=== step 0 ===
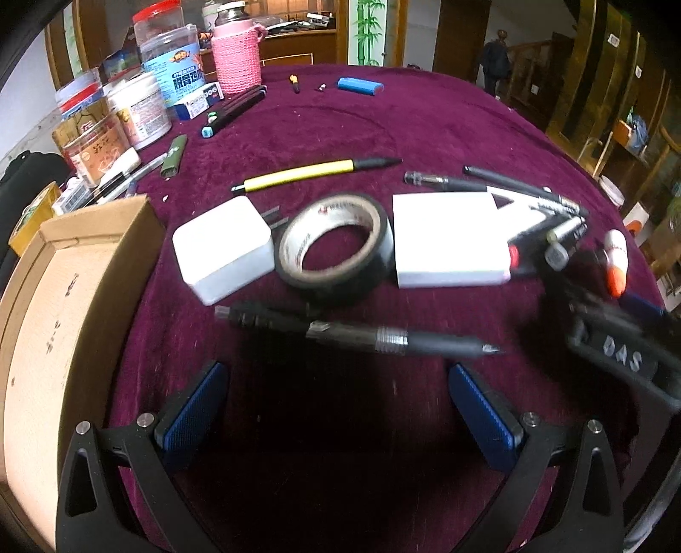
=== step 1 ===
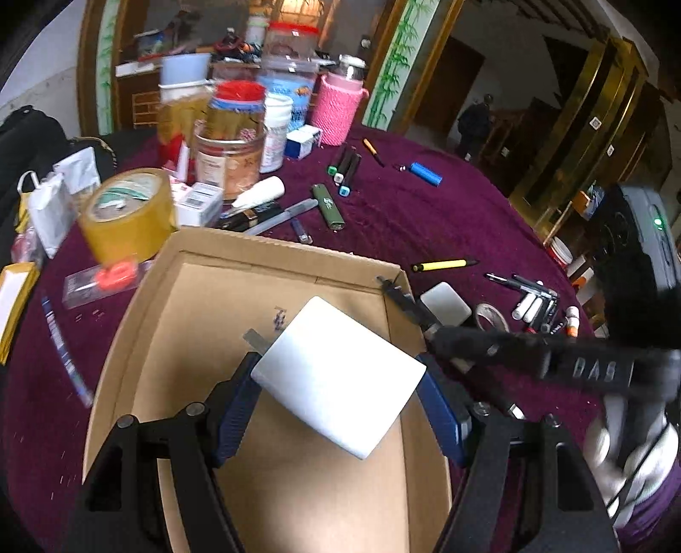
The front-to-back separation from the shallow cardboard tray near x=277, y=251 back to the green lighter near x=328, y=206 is 0.094 m.
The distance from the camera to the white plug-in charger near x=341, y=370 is 0.095 m.
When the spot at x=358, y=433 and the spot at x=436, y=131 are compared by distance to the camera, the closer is the spot at x=358, y=433.
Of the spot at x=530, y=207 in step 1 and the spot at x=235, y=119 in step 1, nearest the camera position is the spot at x=235, y=119 in step 1.
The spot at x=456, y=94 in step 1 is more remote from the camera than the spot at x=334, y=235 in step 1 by 3.206 m.
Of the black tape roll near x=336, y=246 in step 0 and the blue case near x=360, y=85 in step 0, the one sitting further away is the blue case.
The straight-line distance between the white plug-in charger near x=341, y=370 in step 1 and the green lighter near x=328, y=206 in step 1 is 0.244 m.
